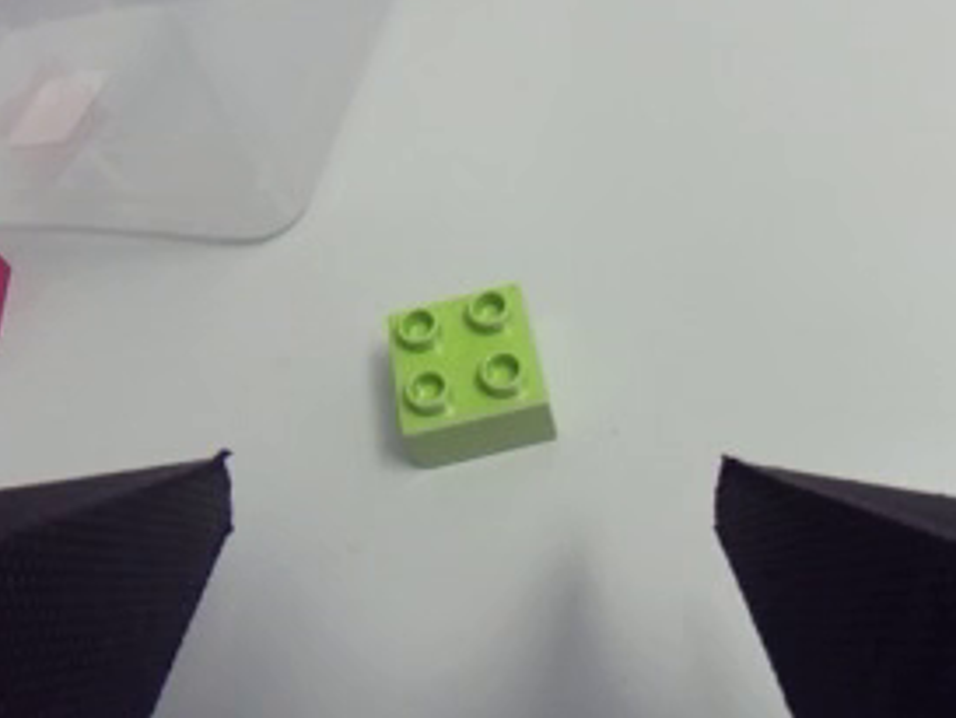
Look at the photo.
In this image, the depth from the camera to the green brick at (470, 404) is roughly 16.5 cm.
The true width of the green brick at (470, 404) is 3.1 cm.
